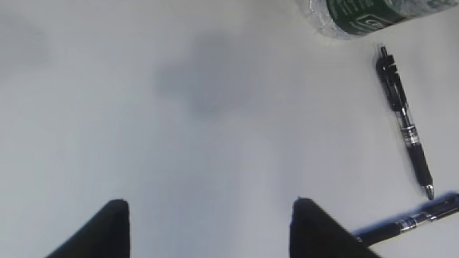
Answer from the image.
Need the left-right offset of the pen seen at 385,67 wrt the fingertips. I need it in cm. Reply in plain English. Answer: Measured sideways from the fingers, the position of the pen seen at 385,67 is 15.5 cm right.
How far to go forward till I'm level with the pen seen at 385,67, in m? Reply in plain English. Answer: In the pointing direction, the distance still to close between the jaws and the pen seen at 385,67 is 0.243 m.
